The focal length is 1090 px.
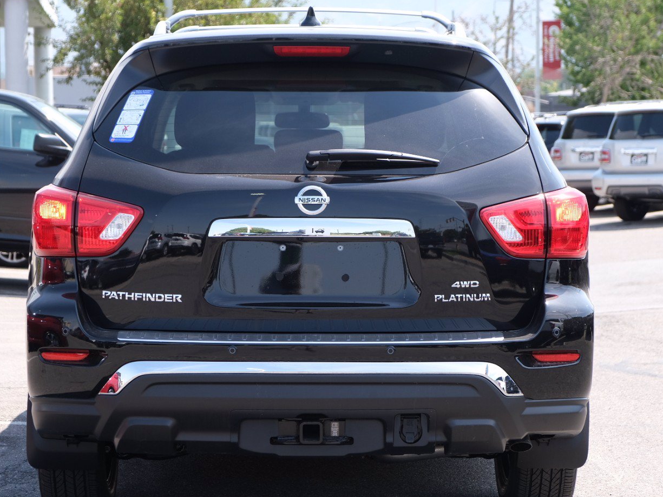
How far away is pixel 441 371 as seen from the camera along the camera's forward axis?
11.4ft

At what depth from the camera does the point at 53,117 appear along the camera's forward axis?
10.9 metres

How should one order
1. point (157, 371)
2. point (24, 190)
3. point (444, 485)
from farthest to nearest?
point (24, 190) > point (444, 485) > point (157, 371)

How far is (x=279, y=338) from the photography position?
349 cm

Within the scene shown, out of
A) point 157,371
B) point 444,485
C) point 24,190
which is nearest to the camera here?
point 157,371

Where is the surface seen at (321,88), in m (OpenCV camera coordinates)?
(-0.03, -0.55, 3.75)

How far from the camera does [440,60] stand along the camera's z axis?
3.78 m

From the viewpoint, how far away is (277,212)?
3516 mm

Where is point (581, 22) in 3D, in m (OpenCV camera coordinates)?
(10.92, -9.86, 47.63)

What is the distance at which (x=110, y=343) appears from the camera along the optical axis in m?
3.51

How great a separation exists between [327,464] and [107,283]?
1930 mm

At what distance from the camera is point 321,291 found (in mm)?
3528

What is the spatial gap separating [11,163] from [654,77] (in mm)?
36371

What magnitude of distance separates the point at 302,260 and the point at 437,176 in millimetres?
534

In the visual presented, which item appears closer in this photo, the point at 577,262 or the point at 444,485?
the point at 577,262

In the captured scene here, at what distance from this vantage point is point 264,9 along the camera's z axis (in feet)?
17.2

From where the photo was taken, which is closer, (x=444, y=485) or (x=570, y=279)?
(x=570, y=279)

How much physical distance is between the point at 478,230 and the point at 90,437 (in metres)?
1.47

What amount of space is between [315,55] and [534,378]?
1.32 meters

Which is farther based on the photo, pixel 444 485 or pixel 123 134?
pixel 444 485

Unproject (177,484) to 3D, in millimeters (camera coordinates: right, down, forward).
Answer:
(-673, 1030, 4719)

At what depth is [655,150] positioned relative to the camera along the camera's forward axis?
1730cm

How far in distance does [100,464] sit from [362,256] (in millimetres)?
1257
